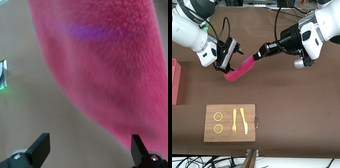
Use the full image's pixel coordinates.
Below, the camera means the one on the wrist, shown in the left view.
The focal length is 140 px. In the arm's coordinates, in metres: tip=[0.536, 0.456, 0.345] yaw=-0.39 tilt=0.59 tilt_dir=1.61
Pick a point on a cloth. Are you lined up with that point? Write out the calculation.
Cloth: pixel (103, 64)
Where the gripper would land: (124, 143)
Error right in the image: about 0.026 m (measured parallel to the ground, though from here the point appears left of the landing spot)
Error up in the image: about 0.070 m
Image right, in the arm's axes = (cos(yaw), sin(yaw)) = (cos(-0.39), sin(-0.39)) = (0.925, -0.380)
Image up, in the arm's axes = (-sin(yaw), cos(yaw)) = (0.380, 0.925)
Move = error right * image right + error up * image up = 0.026 * (0.925, -0.380) + 0.070 * (0.380, 0.925) = (0.051, 0.055) m
New position = tip + move = (0.536, 0.456) + (0.051, 0.055) = (0.587, 0.511) m
Distance to move = sqrt(0.051^2 + 0.055^2) = 0.075 m
Lined up (within 0.02 m)? 0.075 >= 0.02, so no
